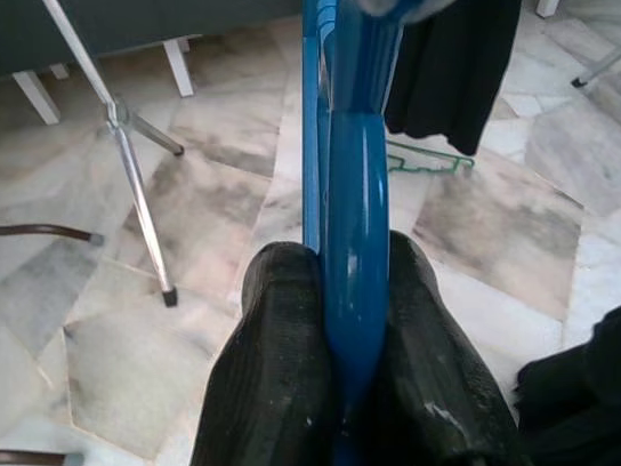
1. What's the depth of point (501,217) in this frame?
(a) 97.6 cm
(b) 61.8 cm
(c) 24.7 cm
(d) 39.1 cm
a
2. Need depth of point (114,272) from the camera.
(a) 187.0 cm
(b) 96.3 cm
b
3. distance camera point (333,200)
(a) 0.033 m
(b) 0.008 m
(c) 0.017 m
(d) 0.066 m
d
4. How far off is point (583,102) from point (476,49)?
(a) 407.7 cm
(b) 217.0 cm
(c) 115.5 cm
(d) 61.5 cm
d
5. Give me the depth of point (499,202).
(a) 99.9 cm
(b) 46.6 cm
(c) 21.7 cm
a
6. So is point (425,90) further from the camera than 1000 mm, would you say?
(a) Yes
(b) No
b
